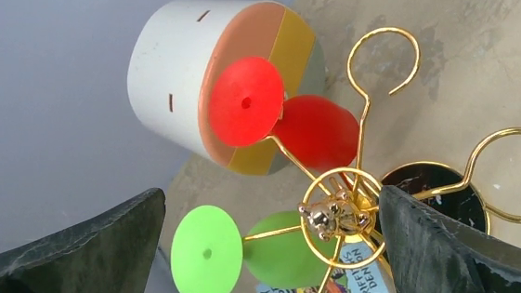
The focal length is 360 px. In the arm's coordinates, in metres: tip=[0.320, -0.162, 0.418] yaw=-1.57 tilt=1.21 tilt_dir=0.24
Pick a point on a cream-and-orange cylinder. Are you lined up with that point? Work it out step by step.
Cream-and-orange cylinder: pixel (191, 38)
Where the gripper would land, going straight down: (361, 214)
Error right in the image ≈ -0.212 m
Error up in the image ≈ 0.219 m
Image right, in the arm's axes = (cos(yaw), sin(yaw)) = (cos(-1.57), sin(-1.57)) = (0.001, -1.000)
Image up, in the arm's axes = (-sin(yaw), cos(yaw)) = (1.000, 0.001)
Move = error right × image right + error up × image up = -0.212 × (0.001, -1.000) + 0.219 × (1.000, 0.001) = (0.219, 0.212) m
Goal = tip + move = (0.320, -0.162) + (0.219, 0.212) = (0.539, 0.050) m
Length of the move = √(0.219² + 0.212²) = 0.305 m
Lined up (within 0.02 m)? 0.305 ≥ 0.02, so no
